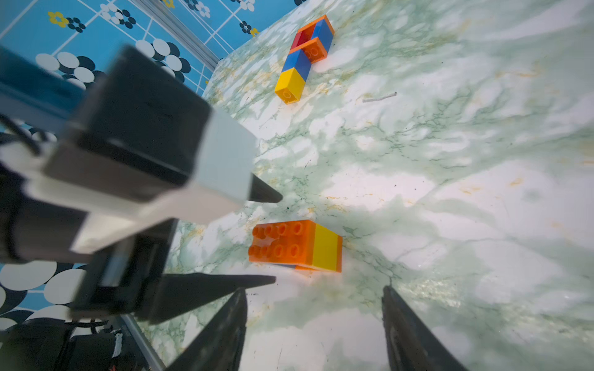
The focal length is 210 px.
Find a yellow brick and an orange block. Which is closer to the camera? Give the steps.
Yellow brick: at (291, 83), depth ≈ 33.5 cm
Orange block: at (300, 244), depth ≈ 15.9 cm
Depths: 15.9 < 33.5
Closer: orange block
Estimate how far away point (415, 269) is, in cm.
16.2
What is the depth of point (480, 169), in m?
0.164
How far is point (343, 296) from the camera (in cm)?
18.3
